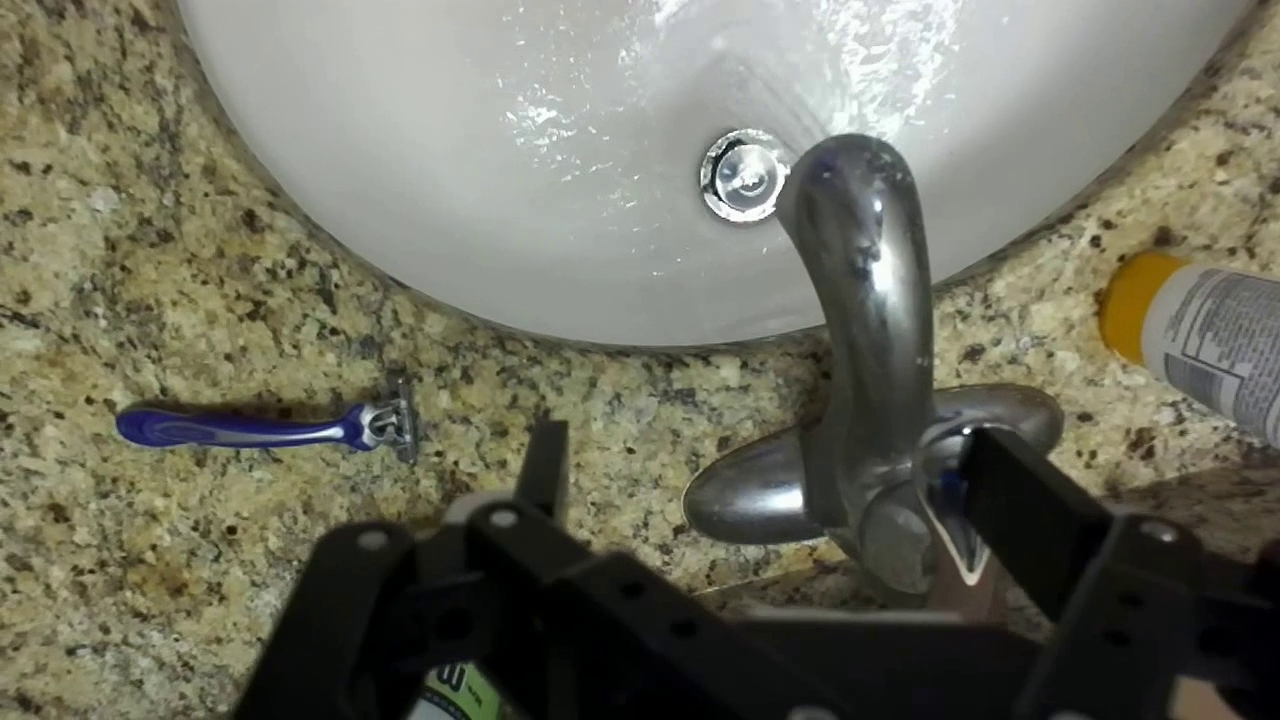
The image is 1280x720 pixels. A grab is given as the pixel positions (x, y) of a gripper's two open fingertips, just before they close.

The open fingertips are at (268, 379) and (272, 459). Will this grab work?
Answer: Yes

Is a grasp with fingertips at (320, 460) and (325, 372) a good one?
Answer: Yes

